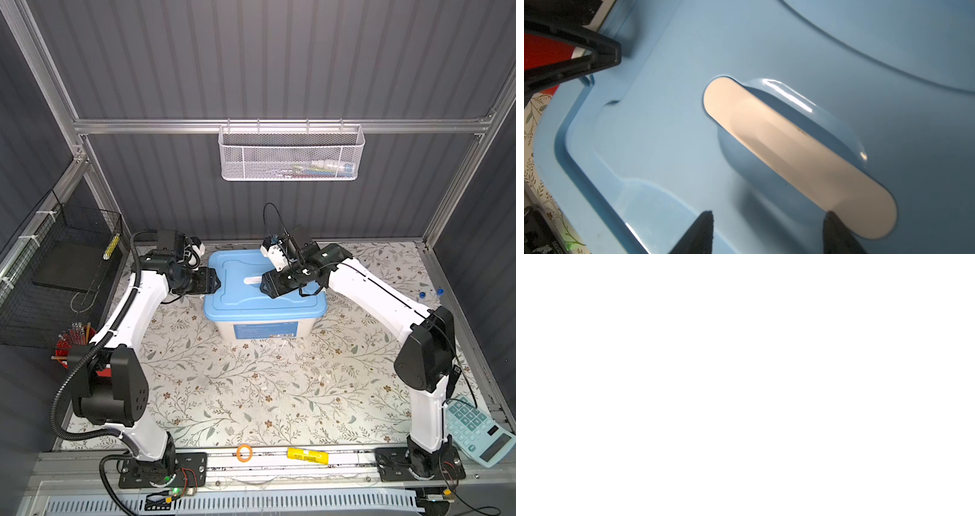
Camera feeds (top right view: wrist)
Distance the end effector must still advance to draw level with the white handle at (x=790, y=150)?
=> around 0.022 metres
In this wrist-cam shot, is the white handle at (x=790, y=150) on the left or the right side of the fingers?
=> right
